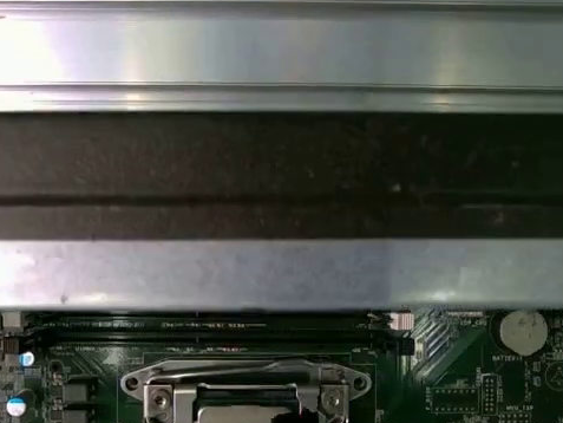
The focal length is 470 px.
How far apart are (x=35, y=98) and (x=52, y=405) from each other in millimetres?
140

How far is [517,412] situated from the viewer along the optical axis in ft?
0.64

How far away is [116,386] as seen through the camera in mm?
186

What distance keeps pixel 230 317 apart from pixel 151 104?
10.7 cm

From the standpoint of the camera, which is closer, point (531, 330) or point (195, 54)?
point (531, 330)

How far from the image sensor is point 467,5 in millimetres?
223

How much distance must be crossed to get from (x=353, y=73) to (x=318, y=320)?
11.5cm

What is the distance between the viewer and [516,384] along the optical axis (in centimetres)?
19.7

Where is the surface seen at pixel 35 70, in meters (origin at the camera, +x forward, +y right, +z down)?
(0.218, -0.116, -0.067)

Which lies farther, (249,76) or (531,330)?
(249,76)

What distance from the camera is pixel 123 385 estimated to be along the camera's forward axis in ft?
0.61

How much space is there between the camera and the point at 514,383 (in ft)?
0.65

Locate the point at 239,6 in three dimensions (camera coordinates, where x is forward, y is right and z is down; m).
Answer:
(0.221, -0.020, -0.095)

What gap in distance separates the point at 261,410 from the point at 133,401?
53mm

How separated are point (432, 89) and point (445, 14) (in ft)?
0.11

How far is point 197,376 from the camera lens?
0.19 meters

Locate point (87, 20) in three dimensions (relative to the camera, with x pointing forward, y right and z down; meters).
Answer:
(0.218, -0.091, -0.089)

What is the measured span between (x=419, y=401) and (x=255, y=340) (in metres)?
0.07

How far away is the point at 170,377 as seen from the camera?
185 mm

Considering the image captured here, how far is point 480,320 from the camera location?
197 mm

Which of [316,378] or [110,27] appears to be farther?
[110,27]
